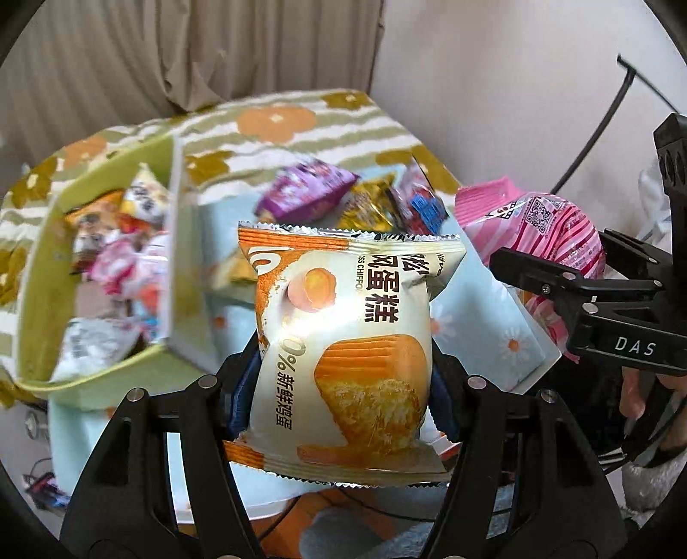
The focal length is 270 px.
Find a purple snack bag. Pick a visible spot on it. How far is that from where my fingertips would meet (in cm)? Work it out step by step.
Where the fingertips would meet: at (343, 335), depth ~ 13.1 cm
Purple snack bag: at (305, 193), depth ~ 30.7 cm
Ahead = object depth - fingertip depth = 30.7 - 13.1 = 17.6 cm
Right of the fingertips ~ -4.5 cm
Down from the fingertips ~ -12.1 cm
Total distance = sqrt(ahead**2 + right**2 + down**2) = sqrt(17.6**2 + (-4.5)**2 + (-12.1)**2) = 21.8 cm
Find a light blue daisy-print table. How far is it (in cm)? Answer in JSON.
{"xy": [510, 339], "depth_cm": 29.8}
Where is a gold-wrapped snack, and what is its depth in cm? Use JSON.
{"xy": [364, 206], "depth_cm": 33.1}
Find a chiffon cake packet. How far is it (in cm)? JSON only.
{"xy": [344, 344], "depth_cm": 7.6}
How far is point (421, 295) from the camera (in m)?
0.086
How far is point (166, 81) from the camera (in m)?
0.743
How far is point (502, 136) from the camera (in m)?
0.672
